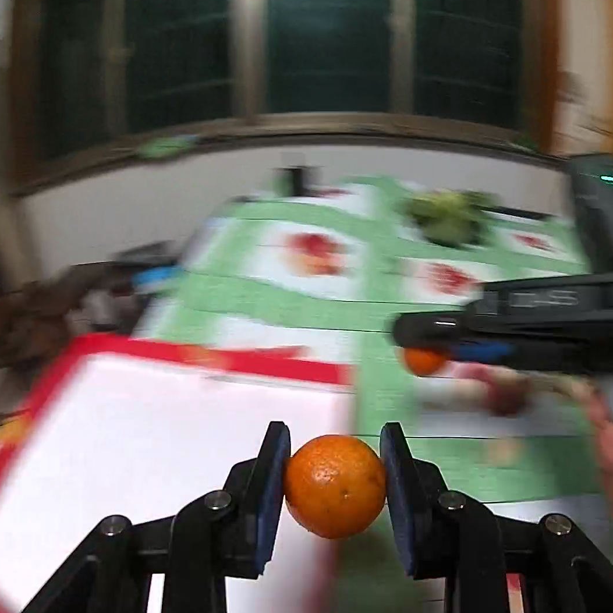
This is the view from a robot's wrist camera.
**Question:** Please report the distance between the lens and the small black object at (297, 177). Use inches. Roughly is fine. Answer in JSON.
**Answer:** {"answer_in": 23}

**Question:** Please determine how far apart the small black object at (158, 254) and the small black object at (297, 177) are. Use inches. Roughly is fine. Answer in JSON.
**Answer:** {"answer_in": 33}

